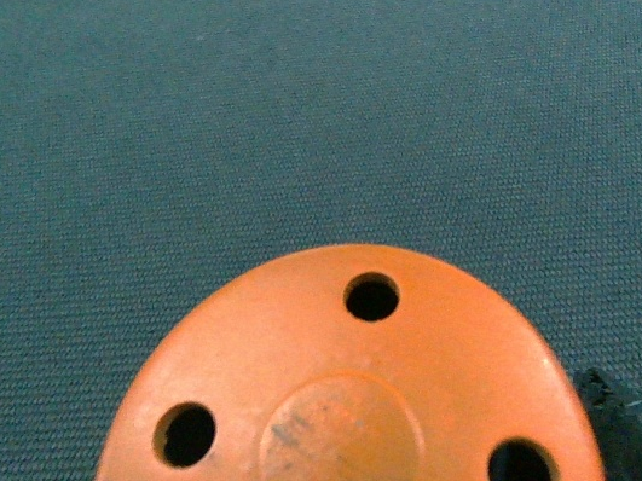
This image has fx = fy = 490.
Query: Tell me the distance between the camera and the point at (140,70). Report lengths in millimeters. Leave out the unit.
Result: 226
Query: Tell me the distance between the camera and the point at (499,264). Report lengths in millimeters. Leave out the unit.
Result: 136
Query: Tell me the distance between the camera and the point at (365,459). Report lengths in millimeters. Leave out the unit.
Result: 60
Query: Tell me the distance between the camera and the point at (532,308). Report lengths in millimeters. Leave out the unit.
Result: 126
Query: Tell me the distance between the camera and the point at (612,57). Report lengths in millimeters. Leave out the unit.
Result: 190
